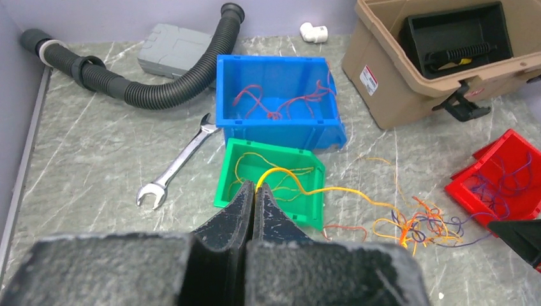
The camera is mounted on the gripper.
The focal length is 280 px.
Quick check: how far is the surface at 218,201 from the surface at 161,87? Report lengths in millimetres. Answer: 242 mm
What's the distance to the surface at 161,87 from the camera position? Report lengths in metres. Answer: 0.497 m
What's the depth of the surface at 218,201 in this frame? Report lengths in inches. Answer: 16.2 in
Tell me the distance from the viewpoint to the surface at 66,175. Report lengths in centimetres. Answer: 48.4 cm
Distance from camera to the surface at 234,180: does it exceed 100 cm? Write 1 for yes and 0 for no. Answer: 0
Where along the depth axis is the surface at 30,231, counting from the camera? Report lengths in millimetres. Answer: 438 mm
